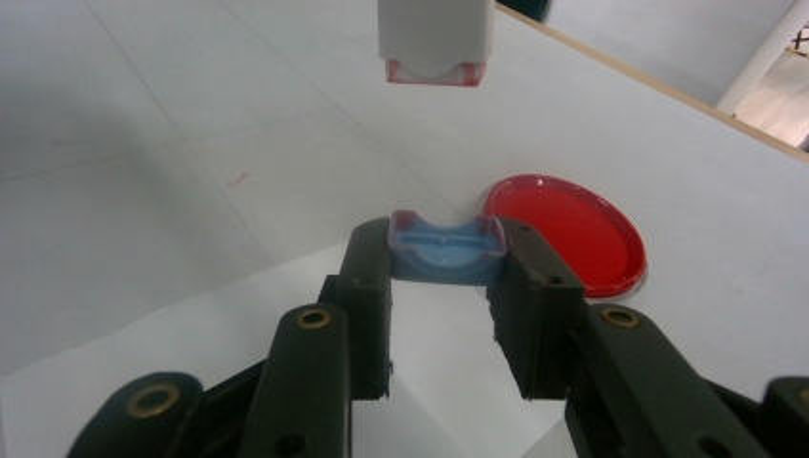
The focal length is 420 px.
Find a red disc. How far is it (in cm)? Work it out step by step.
Pixel: (594, 237)
Opposite edges: (510, 178), (637, 282)
Span in the image = √((637 − 510)² + (282 − 178)²) = 164 px
Actual span ≈ 7.2 cm
Distance = focal length × actual span ÷ span in the image = 420 × 7.2 ÷ 164 = 18.4 cm
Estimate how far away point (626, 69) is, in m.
0.431
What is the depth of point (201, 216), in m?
0.173
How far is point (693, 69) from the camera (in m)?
1.421
